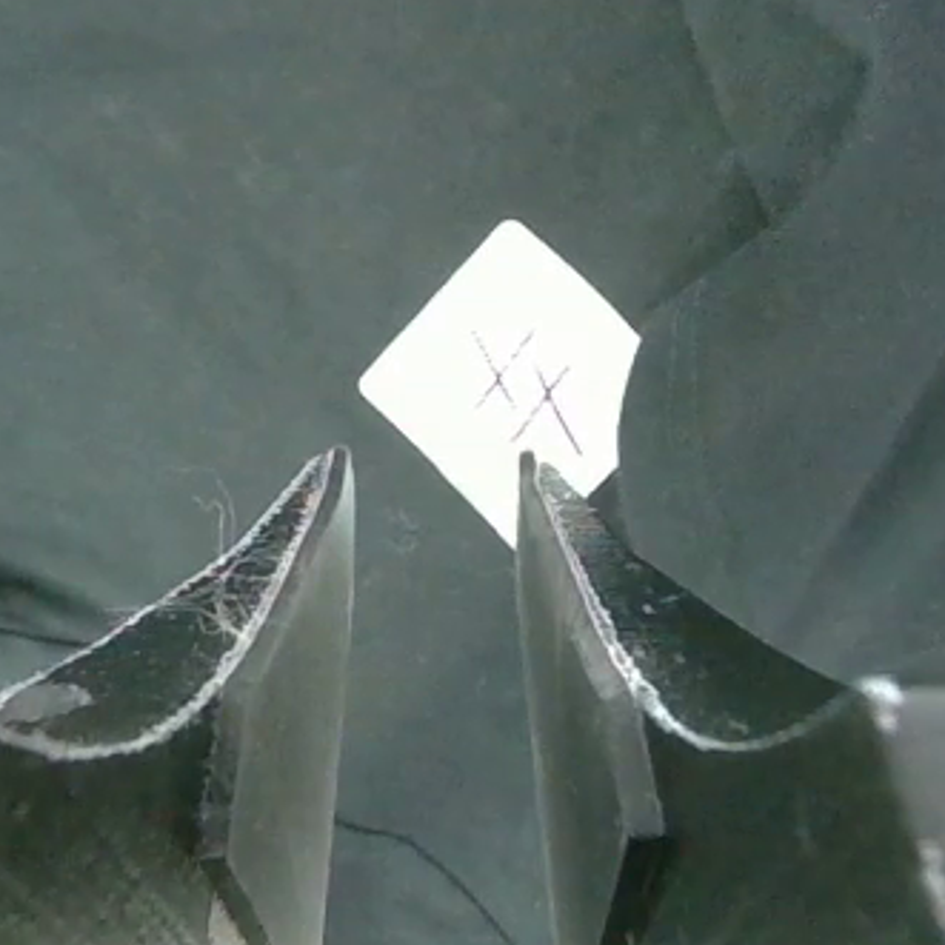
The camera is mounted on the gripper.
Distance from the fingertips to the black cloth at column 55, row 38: 5 inches.
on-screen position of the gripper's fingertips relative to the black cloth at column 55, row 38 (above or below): Below.
